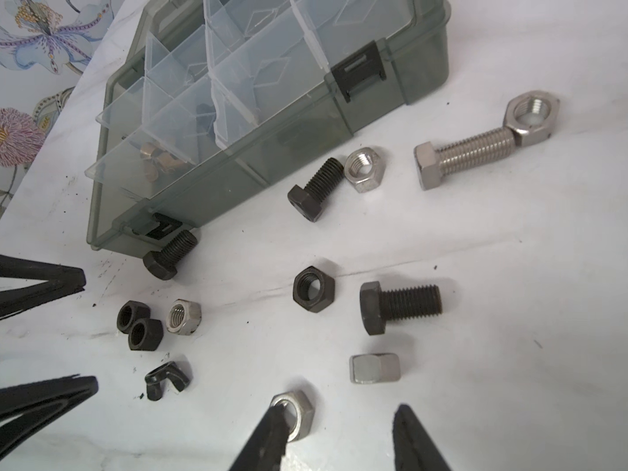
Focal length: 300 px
To reach the silver nut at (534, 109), the short black bolt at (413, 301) would have to move horizontally in the image, toward the right.
Horizontal move in the image needed to bring the smoky-grey plastic organizer box at (247, 83) to the silver nut: right.
Pushing the short black bolt to the smoky-grey plastic organizer box at (247, 83) moves it, in depth from the camera, farther
Considering only the image's vertical axis, the way the smoky-grey plastic organizer box at (247, 83) lies from the short black bolt is up.
